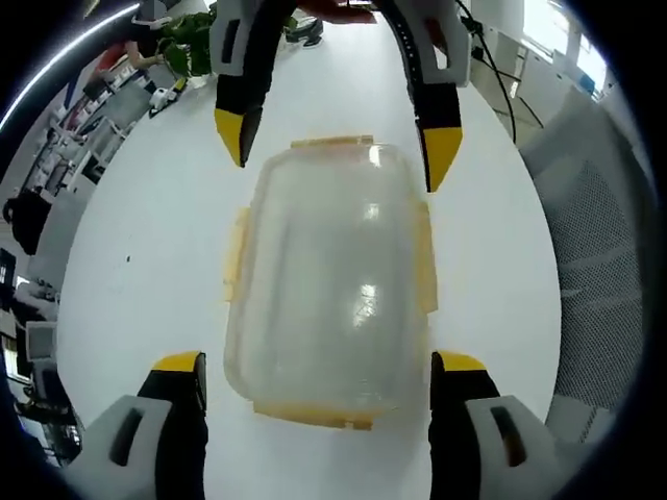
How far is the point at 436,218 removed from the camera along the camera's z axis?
0.628 ft

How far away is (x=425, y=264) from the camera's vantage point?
0.18 m

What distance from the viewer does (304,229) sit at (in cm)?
20.9

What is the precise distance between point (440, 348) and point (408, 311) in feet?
0.14

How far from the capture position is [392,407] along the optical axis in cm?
13.9

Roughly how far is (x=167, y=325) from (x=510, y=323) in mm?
360

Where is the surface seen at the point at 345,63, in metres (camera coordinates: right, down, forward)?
(0.038, -0.415, 0.351)

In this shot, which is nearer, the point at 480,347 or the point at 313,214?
the point at 480,347

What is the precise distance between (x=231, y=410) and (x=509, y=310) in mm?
276

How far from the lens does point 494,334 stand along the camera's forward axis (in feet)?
0.47

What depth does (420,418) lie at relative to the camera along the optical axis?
0.13 m

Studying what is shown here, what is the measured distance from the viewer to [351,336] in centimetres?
16.6

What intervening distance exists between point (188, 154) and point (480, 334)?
48.5 centimetres

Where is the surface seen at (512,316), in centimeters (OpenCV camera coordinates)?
(17.0, 5.9, 14.4)

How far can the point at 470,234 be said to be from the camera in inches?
7.07

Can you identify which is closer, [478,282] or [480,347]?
[480,347]

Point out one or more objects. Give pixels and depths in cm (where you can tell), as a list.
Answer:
- white table (146,260): 24.1 cm
- clear plastic container (328,281)
- grey mesh chair (604,260)
- green plant (188,42)

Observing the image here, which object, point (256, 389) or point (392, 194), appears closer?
point (256, 389)
